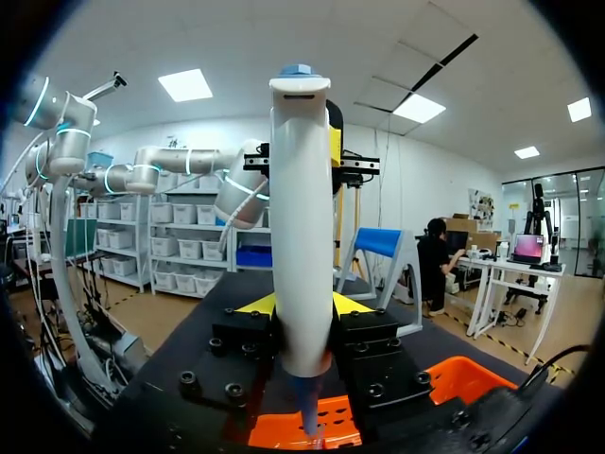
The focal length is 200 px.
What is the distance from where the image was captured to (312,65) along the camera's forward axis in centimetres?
158.9

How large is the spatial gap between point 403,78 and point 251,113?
212.3 centimetres

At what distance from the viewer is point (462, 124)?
2130 mm

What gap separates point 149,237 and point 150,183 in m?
1.983

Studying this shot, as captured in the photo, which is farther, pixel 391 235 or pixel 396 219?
pixel 396 219

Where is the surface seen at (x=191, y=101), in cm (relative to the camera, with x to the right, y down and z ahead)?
(-158.7, -165.1, 204.7)

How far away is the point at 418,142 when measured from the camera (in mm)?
3067

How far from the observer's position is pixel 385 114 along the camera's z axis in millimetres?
2458

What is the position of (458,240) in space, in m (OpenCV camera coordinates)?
(1.723, 0.219, 1.788)

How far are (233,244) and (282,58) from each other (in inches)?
81.03

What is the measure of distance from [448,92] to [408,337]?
8.564 feet

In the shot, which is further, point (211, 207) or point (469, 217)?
point (469, 217)

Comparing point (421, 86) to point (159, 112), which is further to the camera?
point (159, 112)

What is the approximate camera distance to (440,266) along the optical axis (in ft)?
5.173

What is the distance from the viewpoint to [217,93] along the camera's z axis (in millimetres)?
1979

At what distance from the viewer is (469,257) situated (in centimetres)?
140.6

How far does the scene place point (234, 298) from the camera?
64.4 centimetres
